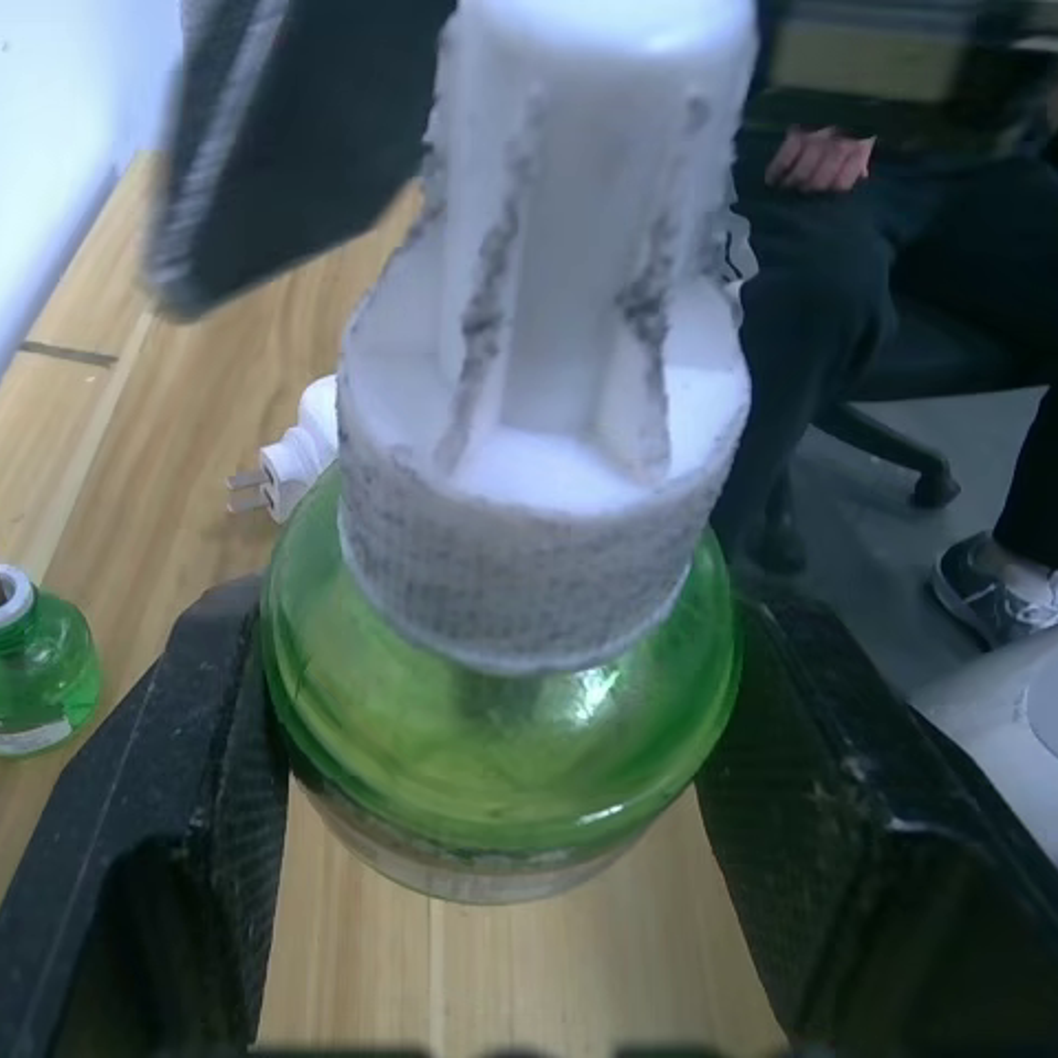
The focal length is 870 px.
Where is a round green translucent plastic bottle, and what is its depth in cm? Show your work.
Location: (479, 787)
Endpoints: (265, 659), (716, 741)
Size in pixels = sqrt((716 - 265)^2 + (741 - 659)^2) = 458 px
Actual size ≈ 3.7 cm
Depth = focal length * actual size / size in pixels = 870 * 3.7 / 458 = 7.0 cm
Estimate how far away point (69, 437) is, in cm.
37.3
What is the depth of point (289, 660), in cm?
6.9
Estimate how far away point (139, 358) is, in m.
0.415
